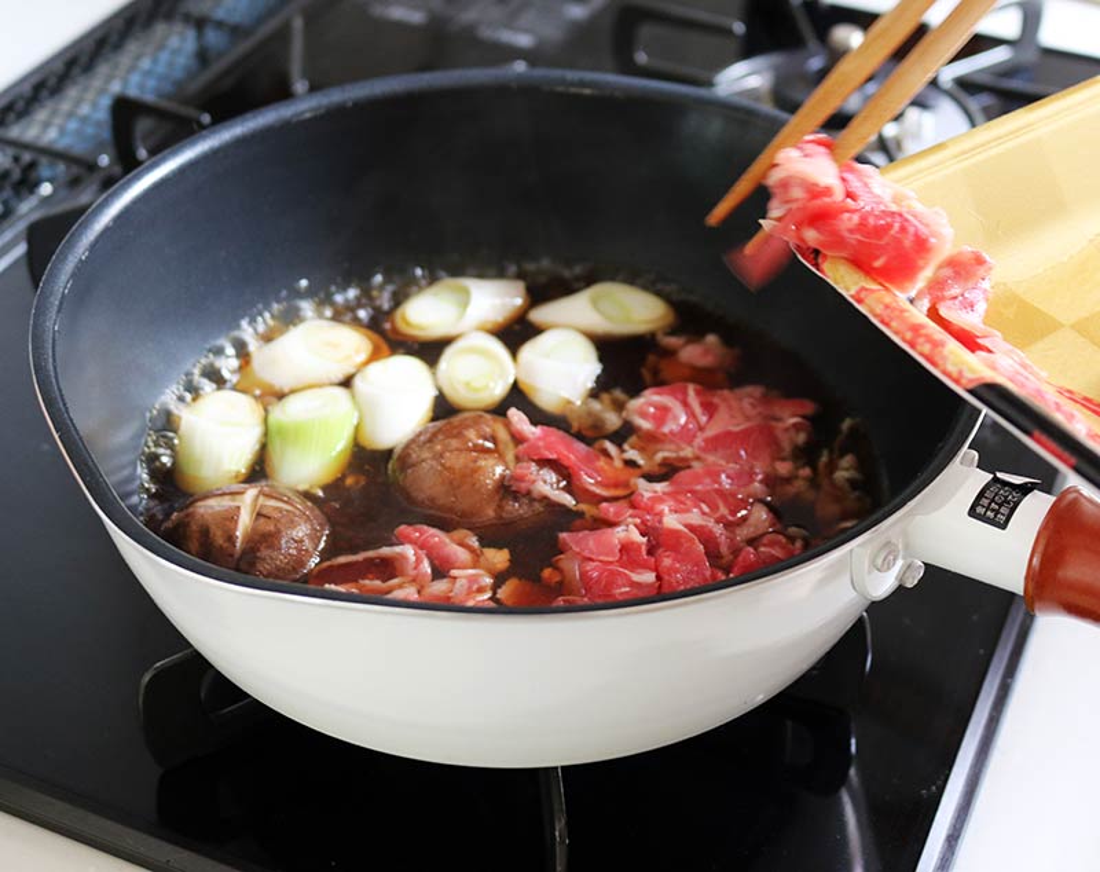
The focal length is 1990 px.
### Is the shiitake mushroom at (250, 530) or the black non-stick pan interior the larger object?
The black non-stick pan interior is bigger in reality.

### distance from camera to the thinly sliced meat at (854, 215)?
About 45.5 centimeters from the camera.

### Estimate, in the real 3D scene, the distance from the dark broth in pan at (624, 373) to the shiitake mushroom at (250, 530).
The distance is about 14.2 centimeters.

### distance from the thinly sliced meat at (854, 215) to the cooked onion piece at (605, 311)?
Just about 19.3 centimeters.

